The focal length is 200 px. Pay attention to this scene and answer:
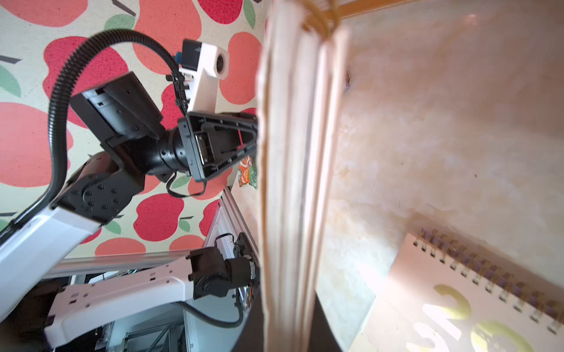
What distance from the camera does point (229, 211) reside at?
0.650 m

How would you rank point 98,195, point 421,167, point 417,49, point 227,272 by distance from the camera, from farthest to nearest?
point 227,272
point 417,49
point 421,167
point 98,195

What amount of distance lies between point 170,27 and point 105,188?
424 mm

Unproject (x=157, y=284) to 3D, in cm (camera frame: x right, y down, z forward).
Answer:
(-21.0, 17.8, 33.2)

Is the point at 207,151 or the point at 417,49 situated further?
the point at 417,49

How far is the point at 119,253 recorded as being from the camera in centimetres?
63.1

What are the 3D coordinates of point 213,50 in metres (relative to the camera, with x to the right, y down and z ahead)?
(-0.066, -0.110, 0.191)

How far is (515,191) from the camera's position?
7.11 inches

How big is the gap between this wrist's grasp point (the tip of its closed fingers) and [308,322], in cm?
3.7

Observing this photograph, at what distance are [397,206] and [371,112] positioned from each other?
138 millimetres

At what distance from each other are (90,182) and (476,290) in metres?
0.375

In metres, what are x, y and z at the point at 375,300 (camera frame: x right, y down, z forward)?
(0.122, 0.158, 0.258)

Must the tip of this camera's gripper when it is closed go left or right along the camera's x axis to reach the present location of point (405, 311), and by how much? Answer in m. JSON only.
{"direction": "right", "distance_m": 0.127}

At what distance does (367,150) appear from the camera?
302 millimetres

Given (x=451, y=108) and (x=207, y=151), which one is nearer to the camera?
(x=207, y=151)

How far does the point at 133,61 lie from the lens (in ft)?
1.497

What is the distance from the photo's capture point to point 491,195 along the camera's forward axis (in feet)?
0.629

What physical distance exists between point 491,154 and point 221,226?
2.164 ft

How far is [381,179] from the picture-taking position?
277 mm

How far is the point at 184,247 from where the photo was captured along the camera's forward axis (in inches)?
29.15

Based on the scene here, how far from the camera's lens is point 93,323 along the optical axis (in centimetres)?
29.1

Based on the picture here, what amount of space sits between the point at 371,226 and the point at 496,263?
120mm

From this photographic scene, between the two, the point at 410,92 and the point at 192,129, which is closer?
the point at 192,129

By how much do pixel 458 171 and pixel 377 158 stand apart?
91 mm

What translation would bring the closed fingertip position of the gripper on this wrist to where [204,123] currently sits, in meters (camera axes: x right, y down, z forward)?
(-0.076, -0.094, 0.096)

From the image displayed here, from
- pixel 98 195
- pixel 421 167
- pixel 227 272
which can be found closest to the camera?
pixel 98 195

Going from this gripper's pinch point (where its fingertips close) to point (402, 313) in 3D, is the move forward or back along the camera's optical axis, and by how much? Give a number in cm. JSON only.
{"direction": "forward", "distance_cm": 11.1}
